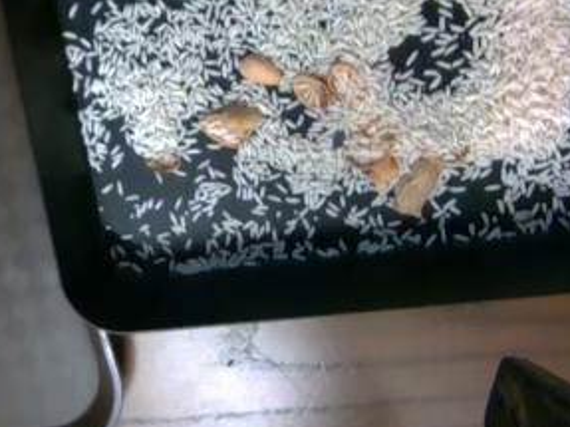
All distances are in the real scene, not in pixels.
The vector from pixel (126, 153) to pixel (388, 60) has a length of 4.8 inches.
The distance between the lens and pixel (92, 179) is 11.5 inches.
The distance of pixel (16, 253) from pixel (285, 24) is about 6.6 inches.
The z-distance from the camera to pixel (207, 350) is 12.6 inches.
